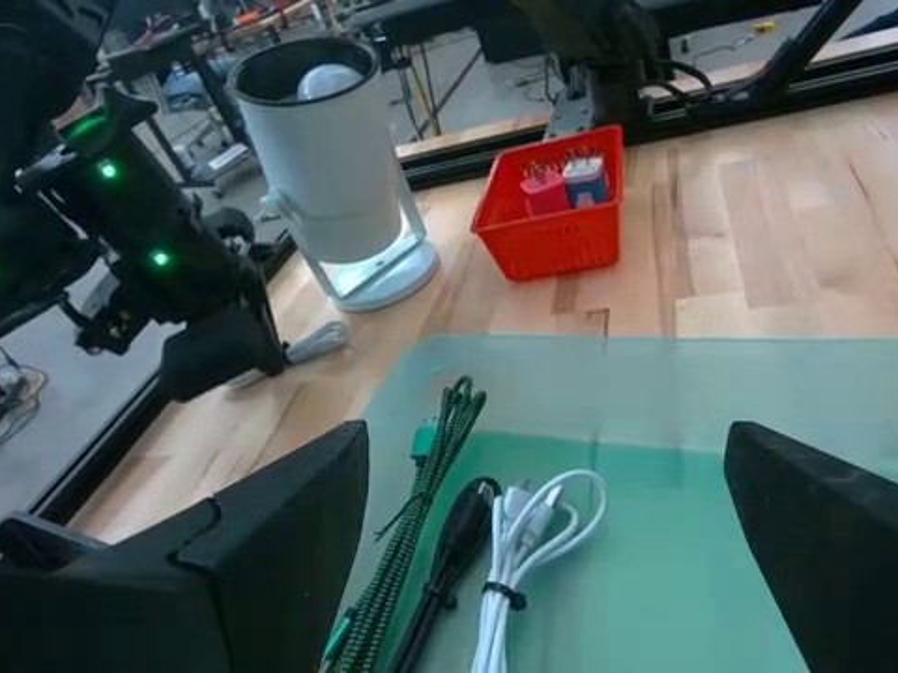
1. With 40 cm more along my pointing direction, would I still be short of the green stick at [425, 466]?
no
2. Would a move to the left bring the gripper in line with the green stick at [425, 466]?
yes
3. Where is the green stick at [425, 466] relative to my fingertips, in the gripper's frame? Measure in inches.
left by 1.8 in / down by 4.4 in / forward by 6.9 in
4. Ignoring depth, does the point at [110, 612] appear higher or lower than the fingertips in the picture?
lower
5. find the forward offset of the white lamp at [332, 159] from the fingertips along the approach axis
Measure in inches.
13.8 in
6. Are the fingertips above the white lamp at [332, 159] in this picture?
no
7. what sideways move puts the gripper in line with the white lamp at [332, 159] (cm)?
left by 12.8 cm
